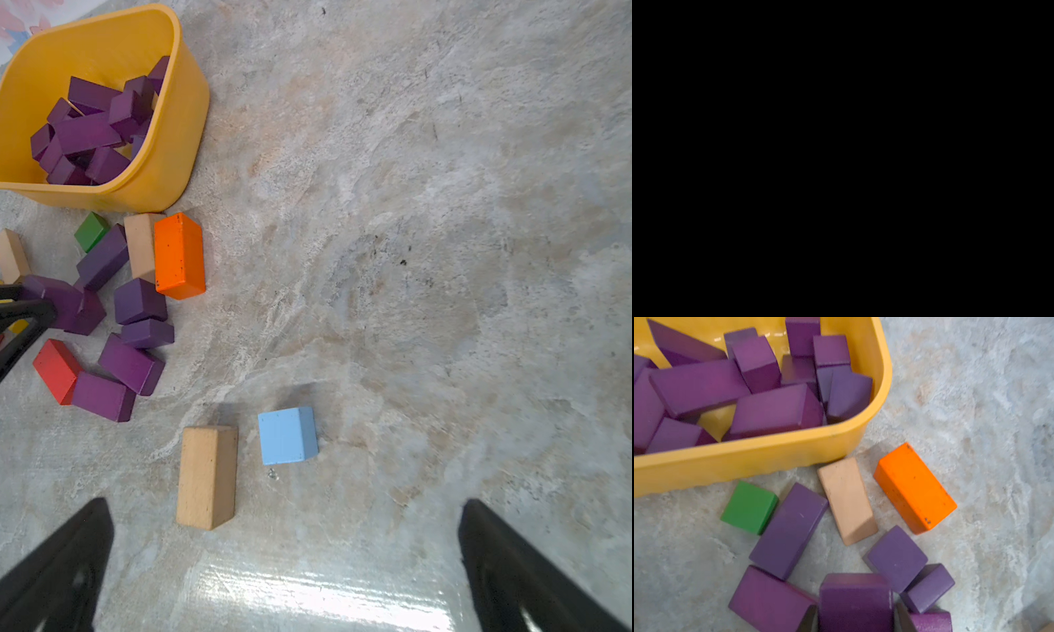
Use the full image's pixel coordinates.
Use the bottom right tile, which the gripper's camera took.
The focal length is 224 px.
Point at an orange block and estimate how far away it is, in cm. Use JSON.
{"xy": [915, 487], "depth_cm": 16.2}
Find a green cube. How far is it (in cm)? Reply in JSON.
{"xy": [749, 508], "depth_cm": 16.2}
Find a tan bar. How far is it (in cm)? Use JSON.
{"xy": [847, 498], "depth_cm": 17.0}
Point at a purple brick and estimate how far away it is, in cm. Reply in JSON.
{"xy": [856, 628], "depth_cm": 8.6}
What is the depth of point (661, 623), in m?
0.15
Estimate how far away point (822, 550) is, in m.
0.17
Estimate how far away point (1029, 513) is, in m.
0.19
